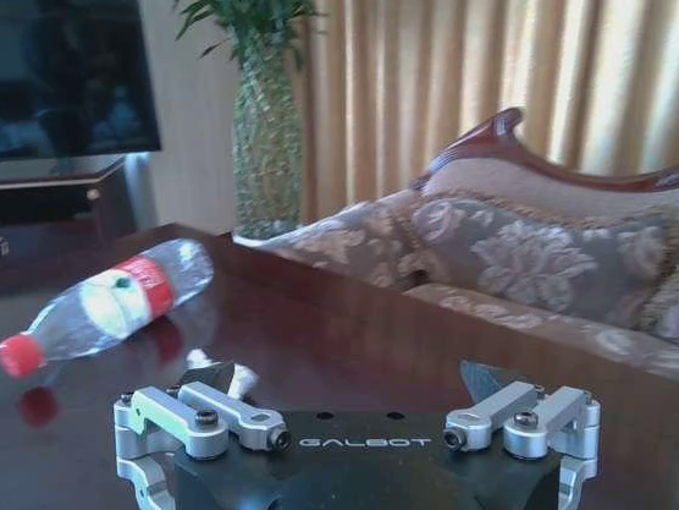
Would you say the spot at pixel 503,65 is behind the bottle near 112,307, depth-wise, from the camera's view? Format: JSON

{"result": true}

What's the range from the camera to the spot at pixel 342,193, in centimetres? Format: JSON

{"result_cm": 276.3}

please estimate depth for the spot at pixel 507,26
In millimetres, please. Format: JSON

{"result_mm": 1993}

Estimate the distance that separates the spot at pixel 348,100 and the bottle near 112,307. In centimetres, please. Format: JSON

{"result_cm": 230.0}

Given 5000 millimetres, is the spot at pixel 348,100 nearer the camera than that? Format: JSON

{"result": true}

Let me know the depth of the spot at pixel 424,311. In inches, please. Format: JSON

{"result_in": 18.8}

